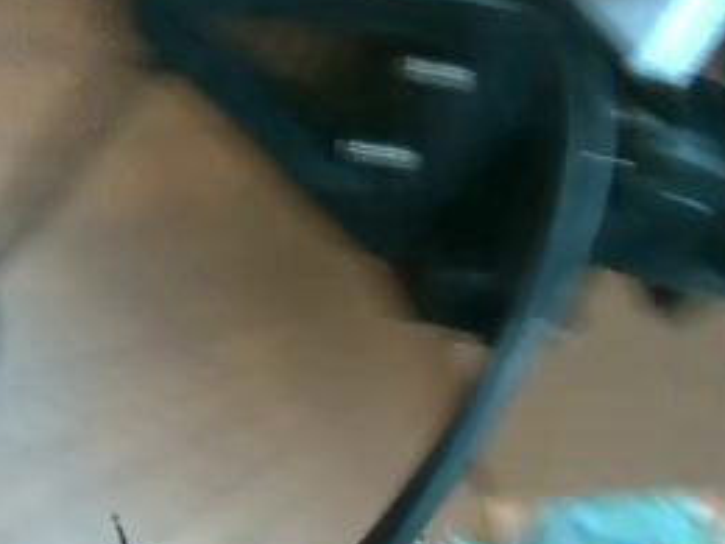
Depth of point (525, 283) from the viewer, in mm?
189 mm.
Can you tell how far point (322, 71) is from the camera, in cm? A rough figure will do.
18 cm.
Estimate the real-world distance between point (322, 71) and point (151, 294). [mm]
437 mm.
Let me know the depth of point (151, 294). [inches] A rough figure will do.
23 in.
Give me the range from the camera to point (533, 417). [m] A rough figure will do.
0.97 m.
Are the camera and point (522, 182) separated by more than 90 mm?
Yes.
